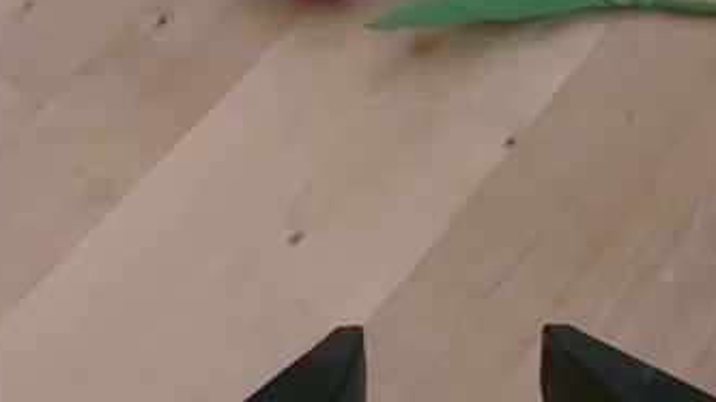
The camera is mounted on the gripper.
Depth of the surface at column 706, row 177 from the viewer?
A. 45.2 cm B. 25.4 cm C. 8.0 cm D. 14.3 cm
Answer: B
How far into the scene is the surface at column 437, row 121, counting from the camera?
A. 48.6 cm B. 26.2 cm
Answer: B
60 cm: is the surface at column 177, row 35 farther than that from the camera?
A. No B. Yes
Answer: A
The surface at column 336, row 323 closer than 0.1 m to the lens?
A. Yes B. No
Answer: B
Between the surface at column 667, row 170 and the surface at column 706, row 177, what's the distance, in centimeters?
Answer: 1.5 cm
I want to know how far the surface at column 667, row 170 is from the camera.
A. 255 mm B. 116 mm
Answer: A
